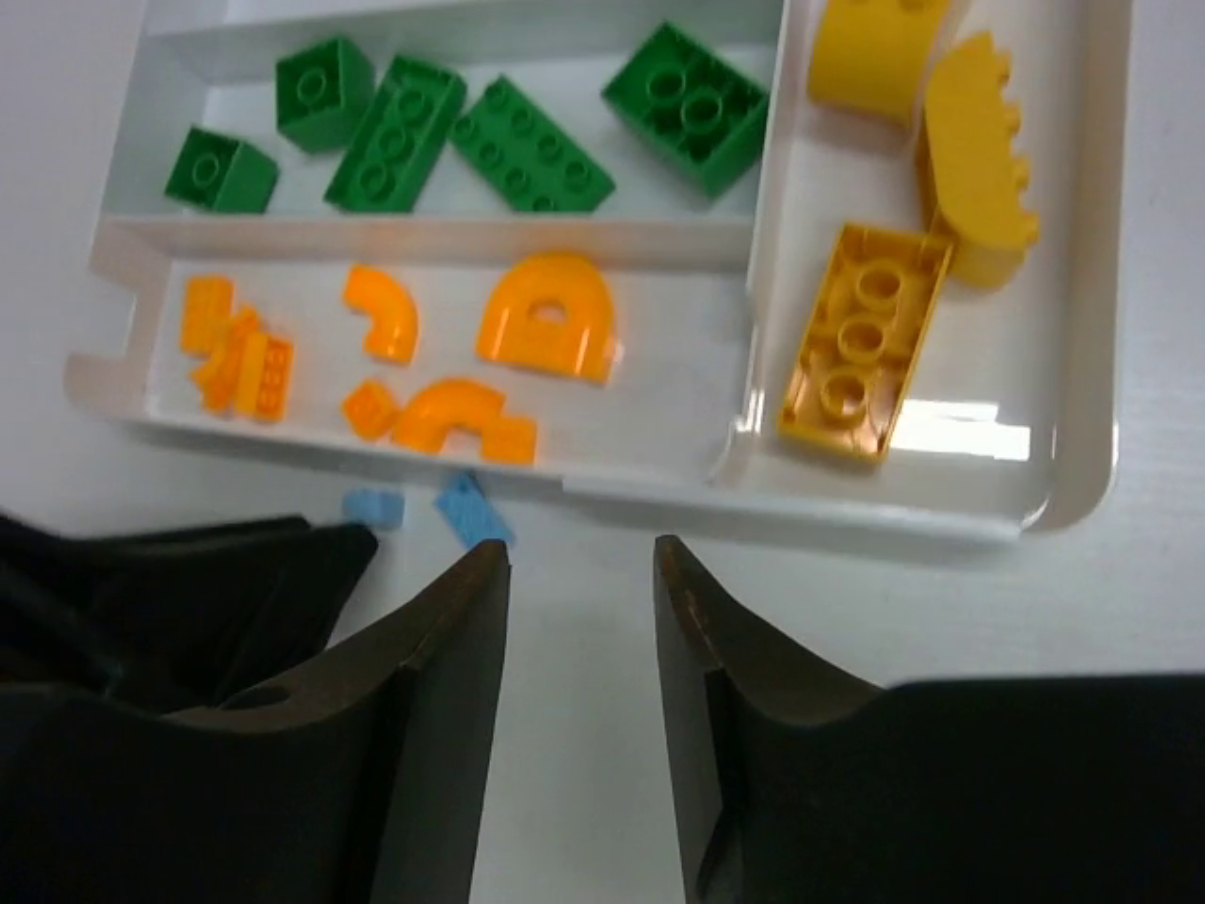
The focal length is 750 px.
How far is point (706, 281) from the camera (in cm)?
24.5
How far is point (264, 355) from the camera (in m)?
0.28
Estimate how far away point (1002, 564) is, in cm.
21.2
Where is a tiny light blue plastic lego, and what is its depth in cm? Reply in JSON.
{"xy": [462, 503], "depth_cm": 26.2}
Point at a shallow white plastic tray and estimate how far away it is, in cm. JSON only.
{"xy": [1006, 437], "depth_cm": 21.4}
